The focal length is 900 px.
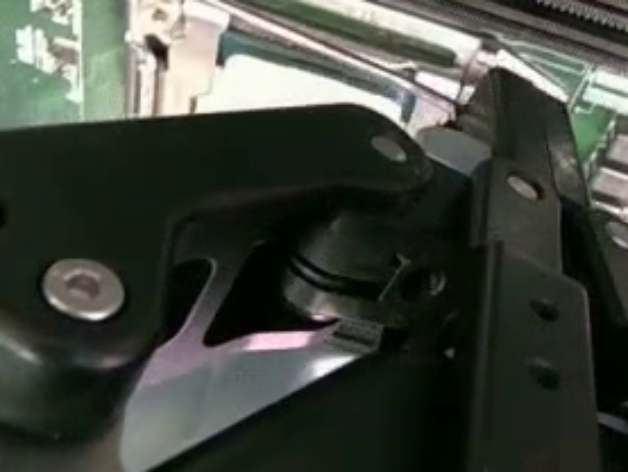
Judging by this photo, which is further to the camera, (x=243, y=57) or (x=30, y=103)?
(x=30, y=103)

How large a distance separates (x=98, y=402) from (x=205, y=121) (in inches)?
1.46

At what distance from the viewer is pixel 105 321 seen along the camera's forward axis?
0.246 ft

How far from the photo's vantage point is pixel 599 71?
0.592ft

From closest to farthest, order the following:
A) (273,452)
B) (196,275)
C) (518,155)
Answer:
(273,452) → (196,275) → (518,155)

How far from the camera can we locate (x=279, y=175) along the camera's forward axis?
100 millimetres

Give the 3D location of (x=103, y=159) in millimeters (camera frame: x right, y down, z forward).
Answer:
(-20, -7, 91)

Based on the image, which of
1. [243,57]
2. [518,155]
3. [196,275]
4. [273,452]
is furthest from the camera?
[243,57]

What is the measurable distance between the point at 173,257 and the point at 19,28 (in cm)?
14.7

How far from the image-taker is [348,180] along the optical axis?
104 millimetres

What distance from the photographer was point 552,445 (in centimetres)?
7.3

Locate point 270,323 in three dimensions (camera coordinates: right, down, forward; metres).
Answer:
(-0.005, 0.010, 0.110)

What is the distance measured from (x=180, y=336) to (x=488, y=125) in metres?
0.061

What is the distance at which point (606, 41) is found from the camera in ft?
0.553

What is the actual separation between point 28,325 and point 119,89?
15.5 cm

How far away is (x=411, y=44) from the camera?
186mm

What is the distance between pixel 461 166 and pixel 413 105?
0.224 feet

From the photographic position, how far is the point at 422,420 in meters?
0.081

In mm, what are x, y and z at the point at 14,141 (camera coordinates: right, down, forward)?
(-27, -9, 88)

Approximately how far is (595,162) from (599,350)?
0.101 metres

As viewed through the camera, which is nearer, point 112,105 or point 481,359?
point 481,359

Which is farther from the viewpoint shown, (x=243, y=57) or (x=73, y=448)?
(x=243, y=57)

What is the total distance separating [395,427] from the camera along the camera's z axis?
0.079m
